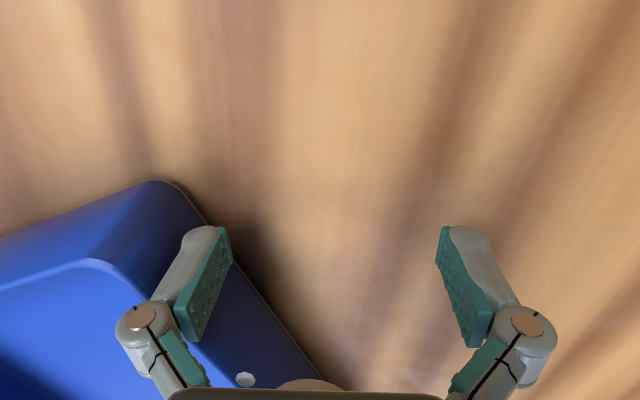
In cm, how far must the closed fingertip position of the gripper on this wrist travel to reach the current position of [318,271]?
3.8

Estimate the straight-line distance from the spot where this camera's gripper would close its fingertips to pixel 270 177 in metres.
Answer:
0.03

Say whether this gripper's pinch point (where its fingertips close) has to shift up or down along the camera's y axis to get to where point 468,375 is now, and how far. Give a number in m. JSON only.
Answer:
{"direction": "down", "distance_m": 0.022}

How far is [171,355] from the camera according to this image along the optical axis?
0.08 metres

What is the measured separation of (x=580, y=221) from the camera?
129mm

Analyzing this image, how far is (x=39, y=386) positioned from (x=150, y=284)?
7.74 inches

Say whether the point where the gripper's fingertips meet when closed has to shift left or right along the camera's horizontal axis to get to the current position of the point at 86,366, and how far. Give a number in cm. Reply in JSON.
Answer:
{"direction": "left", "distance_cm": 14.1}

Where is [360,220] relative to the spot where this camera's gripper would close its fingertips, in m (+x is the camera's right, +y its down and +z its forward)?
(0.012, -0.006, 0.016)

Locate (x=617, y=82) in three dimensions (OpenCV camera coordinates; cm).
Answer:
(8.6, -3.4, 10.1)

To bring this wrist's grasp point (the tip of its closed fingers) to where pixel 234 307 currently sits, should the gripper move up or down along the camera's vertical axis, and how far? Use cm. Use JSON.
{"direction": "down", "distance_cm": 2.8}

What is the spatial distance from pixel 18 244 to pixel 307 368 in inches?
5.37

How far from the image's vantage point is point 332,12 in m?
0.10

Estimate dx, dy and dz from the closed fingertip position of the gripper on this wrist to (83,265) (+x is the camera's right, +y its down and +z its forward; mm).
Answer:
(-67, 3, -27)

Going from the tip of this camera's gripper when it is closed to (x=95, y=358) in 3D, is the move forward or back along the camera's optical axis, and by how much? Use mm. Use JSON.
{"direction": "forward", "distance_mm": 80}

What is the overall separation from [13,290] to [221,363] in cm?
12.4

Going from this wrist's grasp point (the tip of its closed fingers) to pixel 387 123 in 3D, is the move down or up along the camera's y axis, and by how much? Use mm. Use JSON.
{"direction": "up", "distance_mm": 39}

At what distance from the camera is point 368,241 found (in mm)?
141

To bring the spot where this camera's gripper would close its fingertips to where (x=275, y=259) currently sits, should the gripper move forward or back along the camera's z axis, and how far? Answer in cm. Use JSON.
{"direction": "forward", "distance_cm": 3.1}

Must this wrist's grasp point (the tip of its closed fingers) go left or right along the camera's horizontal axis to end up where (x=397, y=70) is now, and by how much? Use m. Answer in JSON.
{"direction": "right", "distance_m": 0.019}

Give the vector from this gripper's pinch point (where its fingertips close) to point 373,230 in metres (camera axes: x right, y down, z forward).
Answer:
(0.017, -0.002, 0.018)
